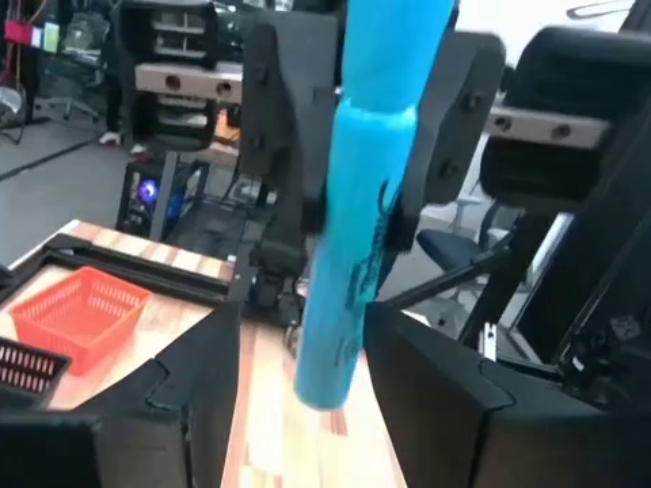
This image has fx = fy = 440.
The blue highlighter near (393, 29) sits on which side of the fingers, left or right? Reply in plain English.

With the gripper as reference, the blue highlighter near (393, 29) sits to the right.

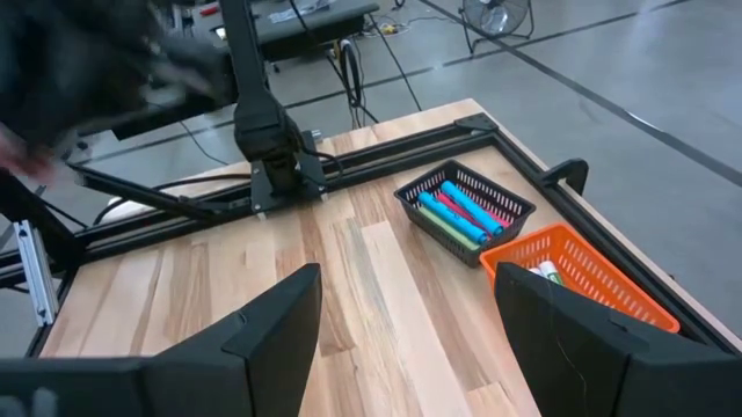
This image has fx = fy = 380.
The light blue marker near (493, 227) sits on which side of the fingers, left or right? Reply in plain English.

With the gripper as reference, the light blue marker near (493, 227) sits to the right.

